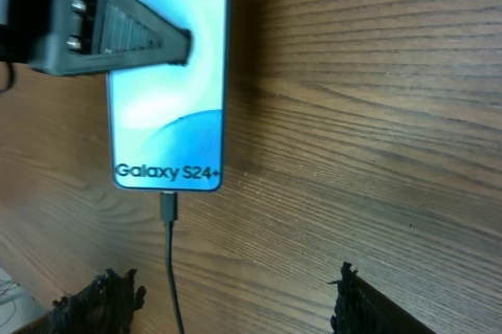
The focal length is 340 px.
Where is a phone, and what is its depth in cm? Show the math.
Position in the image: (165, 96)
Edges: (107, 82), (225, 86)
Span in the image = √((225 − 107)² + (86 − 82)²) = 118 px
Actual span ≈ 7.5 cm
Distance = focal length × actual span / span in the image = 340 × 7.5 / 118 = 21.6 cm
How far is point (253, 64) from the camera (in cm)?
28.6
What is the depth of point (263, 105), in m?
0.285
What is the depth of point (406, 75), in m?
0.221
